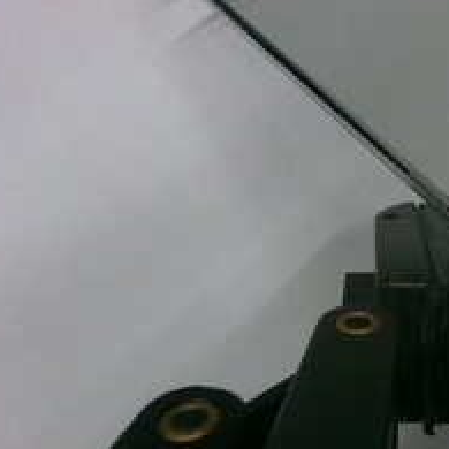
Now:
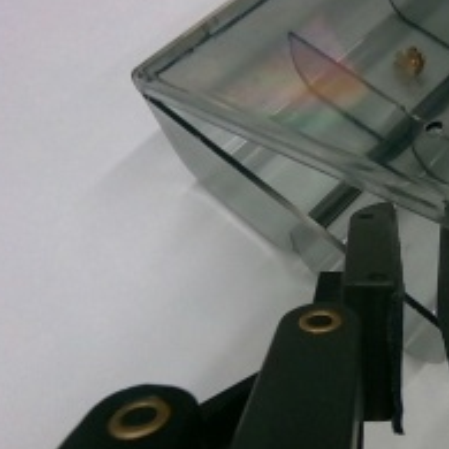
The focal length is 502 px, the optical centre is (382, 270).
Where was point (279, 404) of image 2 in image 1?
on the gripper
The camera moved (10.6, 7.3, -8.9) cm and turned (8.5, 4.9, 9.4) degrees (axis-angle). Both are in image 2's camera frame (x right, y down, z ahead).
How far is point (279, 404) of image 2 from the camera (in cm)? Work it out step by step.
Same point in image 1: it moves with the camera, so can't triangulate
Depth ≈ 6.1 cm
